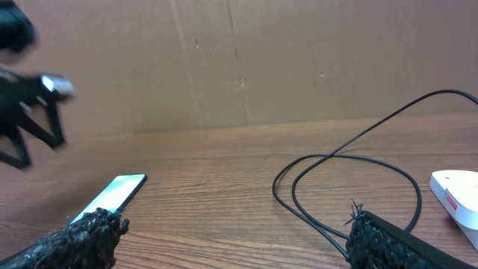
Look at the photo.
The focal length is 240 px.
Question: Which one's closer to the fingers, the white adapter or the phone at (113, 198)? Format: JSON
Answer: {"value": "white adapter"}

